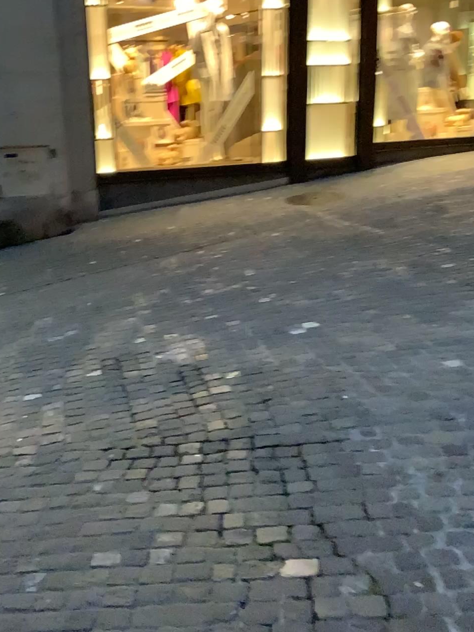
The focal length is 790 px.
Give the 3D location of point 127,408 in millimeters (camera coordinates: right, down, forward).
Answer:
(-524, 442, 3785)

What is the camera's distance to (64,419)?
3.73 meters

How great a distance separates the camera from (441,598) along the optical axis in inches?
84.4

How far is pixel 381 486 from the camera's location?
2.80m

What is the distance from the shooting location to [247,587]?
2280 millimetres

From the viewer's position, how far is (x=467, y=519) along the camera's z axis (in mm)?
2524

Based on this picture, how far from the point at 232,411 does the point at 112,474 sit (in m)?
0.72

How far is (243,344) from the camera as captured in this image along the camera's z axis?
4.52m

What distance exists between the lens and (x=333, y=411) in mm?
3485

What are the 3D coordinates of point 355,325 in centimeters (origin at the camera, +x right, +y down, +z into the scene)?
(68, 6, 458)

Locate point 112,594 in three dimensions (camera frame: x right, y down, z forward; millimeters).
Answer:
(-360, 807, 2292)

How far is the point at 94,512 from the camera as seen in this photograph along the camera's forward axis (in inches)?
111

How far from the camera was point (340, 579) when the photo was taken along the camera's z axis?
228 centimetres
